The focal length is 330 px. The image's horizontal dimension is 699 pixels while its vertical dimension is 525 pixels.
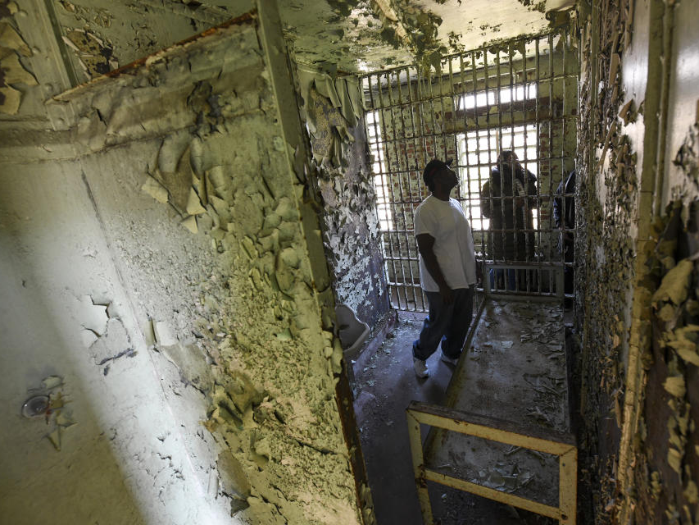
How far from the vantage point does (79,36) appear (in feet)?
3.55

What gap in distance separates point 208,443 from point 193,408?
0.52 feet

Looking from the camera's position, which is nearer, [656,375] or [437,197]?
[656,375]

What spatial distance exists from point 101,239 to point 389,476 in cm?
211

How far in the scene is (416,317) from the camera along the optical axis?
3.96 m

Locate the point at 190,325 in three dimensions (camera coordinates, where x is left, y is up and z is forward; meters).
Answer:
(0.52, -0.21, 1.11)

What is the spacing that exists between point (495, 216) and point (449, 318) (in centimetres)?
148

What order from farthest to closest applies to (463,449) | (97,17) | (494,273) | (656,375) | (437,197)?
1. (494,273)
2. (437,197)
3. (463,449)
4. (97,17)
5. (656,375)

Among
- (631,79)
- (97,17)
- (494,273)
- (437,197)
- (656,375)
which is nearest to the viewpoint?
(656,375)

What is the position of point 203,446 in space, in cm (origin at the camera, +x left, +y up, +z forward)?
(58, -74, 135)

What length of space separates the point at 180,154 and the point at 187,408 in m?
0.98

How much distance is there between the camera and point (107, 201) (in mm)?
1119

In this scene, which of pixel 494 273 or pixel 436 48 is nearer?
pixel 436 48

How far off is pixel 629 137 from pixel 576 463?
1.00 metres

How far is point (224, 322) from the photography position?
102 cm

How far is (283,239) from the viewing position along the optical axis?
2.64 ft

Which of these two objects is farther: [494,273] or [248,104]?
[494,273]

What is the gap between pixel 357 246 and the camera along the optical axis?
10.7 ft

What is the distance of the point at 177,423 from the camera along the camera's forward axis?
1.40 meters

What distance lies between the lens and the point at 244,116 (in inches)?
29.7

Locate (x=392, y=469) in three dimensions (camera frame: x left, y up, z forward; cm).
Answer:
(-29, -139, 220)

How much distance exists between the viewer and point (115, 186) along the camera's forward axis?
1.07 metres

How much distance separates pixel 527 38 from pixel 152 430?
3449mm
